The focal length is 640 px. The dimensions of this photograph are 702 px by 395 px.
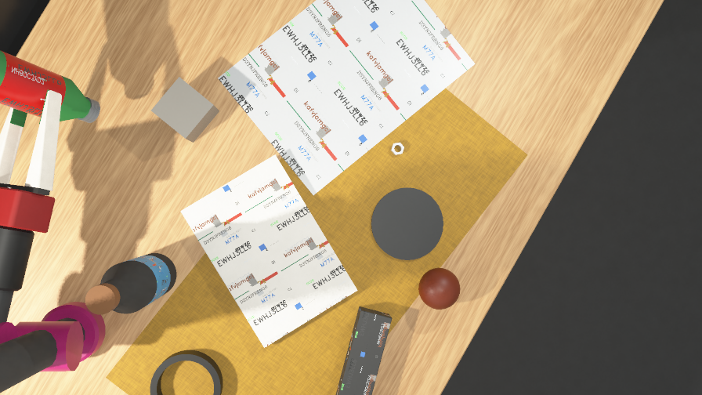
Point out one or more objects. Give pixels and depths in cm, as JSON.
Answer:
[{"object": "block", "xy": [185, 110], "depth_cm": 83.5}, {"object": "coaster", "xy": [407, 223], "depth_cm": 90.6}, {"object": "bottle", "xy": [132, 284], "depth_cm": 71.7}, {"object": "book", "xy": [269, 251], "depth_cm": 87.7}]

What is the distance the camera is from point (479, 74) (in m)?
0.919

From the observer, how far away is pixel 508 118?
0.921 metres

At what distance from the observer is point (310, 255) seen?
2.890 ft

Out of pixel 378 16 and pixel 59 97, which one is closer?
pixel 59 97

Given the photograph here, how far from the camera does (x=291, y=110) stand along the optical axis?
900 millimetres

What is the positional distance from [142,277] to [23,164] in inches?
11.21

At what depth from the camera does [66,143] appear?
881 millimetres

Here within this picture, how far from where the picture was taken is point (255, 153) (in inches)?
35.33

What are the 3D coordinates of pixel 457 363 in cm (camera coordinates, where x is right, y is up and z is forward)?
(15.1, -23.5, 91.3)

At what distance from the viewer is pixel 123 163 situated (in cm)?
88.6

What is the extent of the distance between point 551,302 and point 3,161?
1.311m

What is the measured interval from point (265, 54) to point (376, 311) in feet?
1.281

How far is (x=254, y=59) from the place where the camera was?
0.898m

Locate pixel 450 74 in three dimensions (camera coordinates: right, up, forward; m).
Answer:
(0.142, 0.175, 0.916)

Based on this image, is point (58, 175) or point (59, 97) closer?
point (59, 97)

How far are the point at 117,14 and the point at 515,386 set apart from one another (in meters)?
1.277
